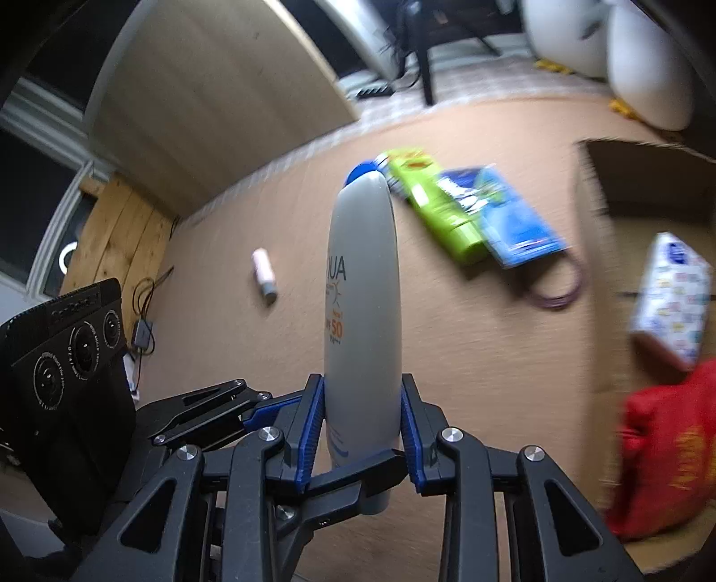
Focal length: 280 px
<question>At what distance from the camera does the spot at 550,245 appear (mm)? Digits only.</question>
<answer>151</answer>
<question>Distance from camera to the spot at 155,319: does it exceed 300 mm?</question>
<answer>Yes.</answer>
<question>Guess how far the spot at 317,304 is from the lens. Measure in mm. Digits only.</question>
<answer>256</answer>
